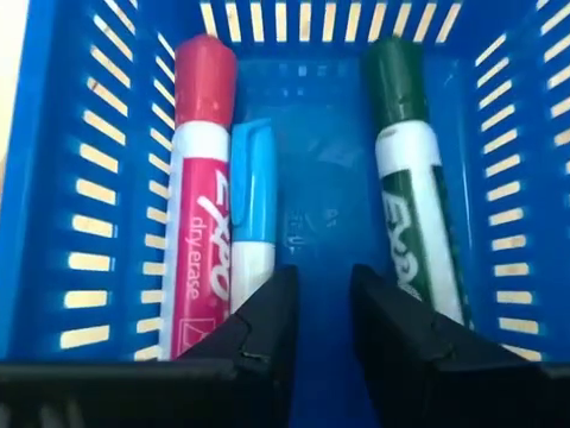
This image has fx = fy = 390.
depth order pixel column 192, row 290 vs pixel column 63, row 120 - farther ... Pixel column 192, row 290.
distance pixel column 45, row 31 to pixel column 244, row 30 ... 71 millimeters.
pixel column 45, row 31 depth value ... 73 millimeters.
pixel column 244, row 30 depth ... 130 millimeters.
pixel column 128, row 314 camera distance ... 97 millimeters.
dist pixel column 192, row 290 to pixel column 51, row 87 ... 55 millimeters.
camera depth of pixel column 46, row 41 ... 73 millimeters.
